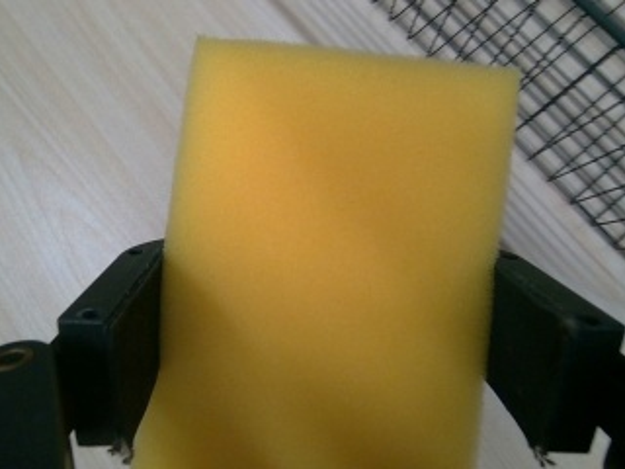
(1) Give me the depth of the yellow sponge @ (329,255).
Solution: about 8.4 cm
(2) Tell me how far into the scene the point at (321,272) sits, measured from the camera.
Solution: about 8.4 cm
(3) Roughly how far is the yellow sponge @ (329,255) from the point at (344,426) in the actual scene?
Solution: about 3.4 cm
(4) how far is the point at (493,249) from the point at (192,395) in real life
Solution: about 6.8 cm
(5) Tell me if the point at (622,432) is farther away than the point at (30,229). Write 1 for yes and 0 for no.
Solution: 0
(6) What's the distance to the point at (493,249) from the camera position?
Solution: about 8.9 cm
(7) How far does the point at (321,272) sit from the point at (217,221)?
Solution: about 2.3 cm
